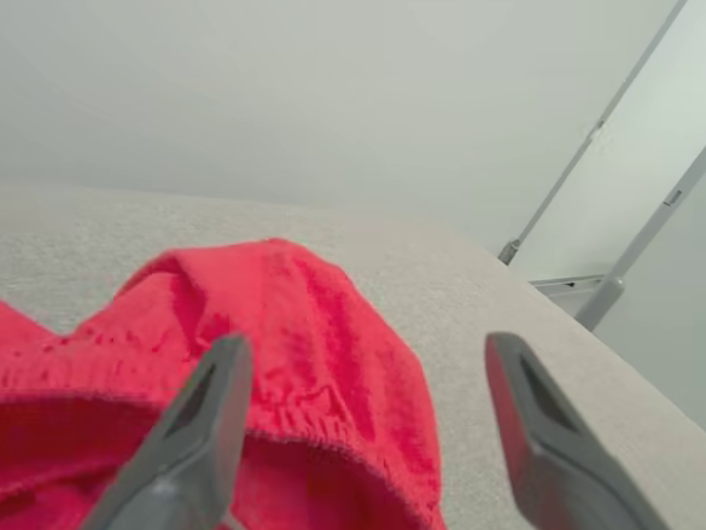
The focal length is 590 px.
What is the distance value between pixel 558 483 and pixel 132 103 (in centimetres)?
66.9

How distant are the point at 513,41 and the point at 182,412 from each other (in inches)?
37.00

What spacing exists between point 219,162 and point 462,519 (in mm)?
596

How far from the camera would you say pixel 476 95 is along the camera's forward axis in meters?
0.943

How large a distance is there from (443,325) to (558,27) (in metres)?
0.690

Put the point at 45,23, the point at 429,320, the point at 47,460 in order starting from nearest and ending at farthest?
the point at 47,460, the point at 429,320, the point at 45,23

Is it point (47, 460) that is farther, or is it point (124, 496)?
point (47, 460)

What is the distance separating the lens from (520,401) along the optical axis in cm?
8.6

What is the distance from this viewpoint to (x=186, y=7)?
0.625 metres

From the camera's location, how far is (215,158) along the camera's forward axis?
0.754 metres

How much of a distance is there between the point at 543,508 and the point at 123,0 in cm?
63.6

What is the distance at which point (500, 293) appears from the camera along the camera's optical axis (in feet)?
1.893

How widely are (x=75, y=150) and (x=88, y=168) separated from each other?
26mm

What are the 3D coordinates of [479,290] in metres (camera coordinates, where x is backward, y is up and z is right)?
(-0.562, -0.024, 0.120)

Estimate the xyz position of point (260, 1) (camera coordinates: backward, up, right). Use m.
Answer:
(-0.666, 0.286, -0.101)

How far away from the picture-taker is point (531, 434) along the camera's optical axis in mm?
79

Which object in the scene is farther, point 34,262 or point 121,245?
point 121,245

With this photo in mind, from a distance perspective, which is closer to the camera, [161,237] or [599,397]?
[161,237]

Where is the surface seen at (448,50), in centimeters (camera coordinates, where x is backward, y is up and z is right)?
(-85.1, 30.3, 13.4)

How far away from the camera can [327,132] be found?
2.705 feet

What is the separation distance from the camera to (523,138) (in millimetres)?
1073

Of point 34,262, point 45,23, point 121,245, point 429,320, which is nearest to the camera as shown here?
point 34,262

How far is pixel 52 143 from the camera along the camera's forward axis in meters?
0.631
